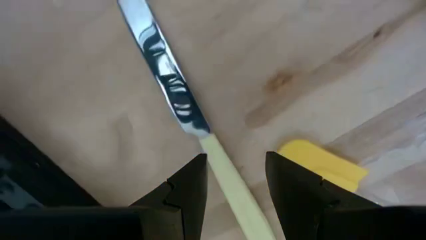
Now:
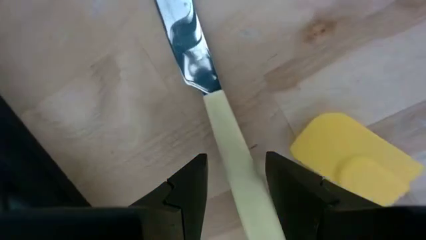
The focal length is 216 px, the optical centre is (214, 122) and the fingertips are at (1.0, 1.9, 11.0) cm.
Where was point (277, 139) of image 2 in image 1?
[258, 161]
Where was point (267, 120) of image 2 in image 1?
[249, 149]
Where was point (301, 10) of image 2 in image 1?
[265, 69]
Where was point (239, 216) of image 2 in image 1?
[236, 220]
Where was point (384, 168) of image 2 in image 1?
[337, 175]
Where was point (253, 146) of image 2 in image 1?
[240, 167]
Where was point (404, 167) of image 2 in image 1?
[352, 173]
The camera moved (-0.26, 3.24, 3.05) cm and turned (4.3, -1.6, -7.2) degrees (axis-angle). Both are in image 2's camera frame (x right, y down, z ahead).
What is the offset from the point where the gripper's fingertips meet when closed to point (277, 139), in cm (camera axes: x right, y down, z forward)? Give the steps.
Same point in image 1: (258, 161)
Lens distortion: small
Corrected for the turn = (258, 161) rotated by (-4.3, 1.6, 7.2) degrees = (259, 184)
Disparity in y = 184 − 139 = 45 px
Pixels from centre = 184 − 122 = 62 px
Depth = (focal length × move down − pixels from centre × move ahead) ÷ disparity = (216 × 3.24 − 62 × 3.05) ÷ 45 = (699.84 − 189.1) ÷ 45 = 510.74 ÷ 45 = 11.3 cm
Right of the camera = (x − centre x) × depth ÷ focal length = (277 − 214) × 11.3 ÷ 216 = 3.3 cm
Down from the camera = (y − centre y) × depth ÷ focal length = (139 − 122) × 11.3 ÷ 216 = 0.9 cm
From the fingertips = (right, down, depth) − fingertips = (3.3, 0.9, 11.3) − (1.0, 1.9, 11.0) = (2.3, -1.0, 0.3) cm
Between the fingers? maybe
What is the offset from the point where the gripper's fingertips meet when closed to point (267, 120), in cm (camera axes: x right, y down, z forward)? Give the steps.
Same point in image 1: (249, 149)
Lens distortion: small
Corrected for the turn = (249, 149) rotated by (-4.3, 1.6, 7.2) degrees = (251, 170)
Disparity in y = 170 − 120 = 50 px
Pixels from centre = 170 − 122 = 48 px
Depth = (focal length × move down − pixels from centre × move ahead) ÷ disparity = (216 × 3.24 − 48 × 3.05) ÷ 50 = (699.84 − 146.4) ÷ 50 = 553.44 ÷ 50 = 11.1 cm
Right of the camera = (x − centre x) × depth ÷ focal length = (267 − 214) × 11.1 ÷ 216 = 2.7 cm
Down from the camera = (y − centre y) × depth ÷ focal length = (120 − 122) × 11.1 ÷ 216 = -0.1 cm
From the fingertips = (right, down, depth) − fingertips = (2.7, -0.1, 11.1) − (1.0, 1.9, 11.0) = (1.7, -2.0, 0.1) cm
Between the fingers? no
